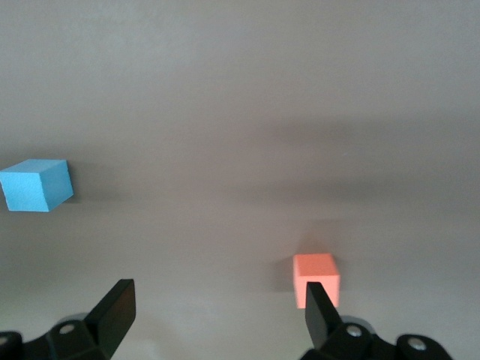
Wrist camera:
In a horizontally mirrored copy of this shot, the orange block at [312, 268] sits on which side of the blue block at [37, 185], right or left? left
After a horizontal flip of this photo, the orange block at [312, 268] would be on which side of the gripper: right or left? left
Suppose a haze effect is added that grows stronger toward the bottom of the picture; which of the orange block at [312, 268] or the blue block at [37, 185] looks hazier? the orange block
